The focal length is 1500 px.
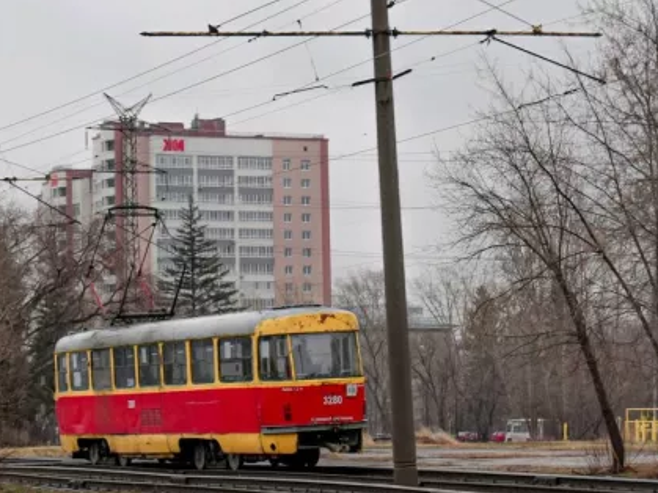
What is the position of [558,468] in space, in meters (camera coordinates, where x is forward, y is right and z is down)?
(28.38, 4.34, 4.21)

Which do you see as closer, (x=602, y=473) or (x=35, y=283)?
(x=602, y=473)

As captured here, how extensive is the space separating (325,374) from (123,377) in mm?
6304

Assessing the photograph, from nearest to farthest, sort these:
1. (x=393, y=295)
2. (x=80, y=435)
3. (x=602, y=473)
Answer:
1. (x=393, y=295)
2. (x=602, y=473)
3. (x=80, y=435)

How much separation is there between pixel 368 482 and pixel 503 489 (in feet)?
8.93

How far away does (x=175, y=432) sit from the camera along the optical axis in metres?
31.1

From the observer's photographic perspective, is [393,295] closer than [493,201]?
Yes

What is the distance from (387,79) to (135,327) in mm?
12191

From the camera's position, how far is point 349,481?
79.4ft

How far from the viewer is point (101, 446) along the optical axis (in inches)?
1390

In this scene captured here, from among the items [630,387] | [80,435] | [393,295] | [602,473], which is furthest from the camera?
[630,387]

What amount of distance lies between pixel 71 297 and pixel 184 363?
145 feet

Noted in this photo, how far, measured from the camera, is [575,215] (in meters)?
27.2

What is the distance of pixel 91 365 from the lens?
34.8 m

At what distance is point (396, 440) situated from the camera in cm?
2232

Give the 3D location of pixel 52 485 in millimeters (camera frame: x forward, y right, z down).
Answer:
(26379, -4855, 4207)

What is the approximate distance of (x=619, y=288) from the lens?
2638 cm

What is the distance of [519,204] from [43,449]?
83.4 feet

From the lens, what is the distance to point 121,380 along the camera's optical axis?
33324mm

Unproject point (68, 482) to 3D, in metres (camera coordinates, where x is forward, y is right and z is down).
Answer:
(26.31, -4.57, 4.14)

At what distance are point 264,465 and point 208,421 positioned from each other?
13.0ft

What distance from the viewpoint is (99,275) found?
235ft

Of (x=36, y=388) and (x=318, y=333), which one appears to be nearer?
(x=318, y=333)
